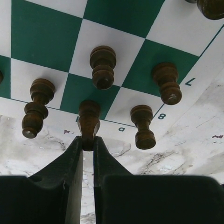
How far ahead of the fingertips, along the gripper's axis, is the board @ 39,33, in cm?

approx. 2.8cm

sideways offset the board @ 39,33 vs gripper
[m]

left 0.026m

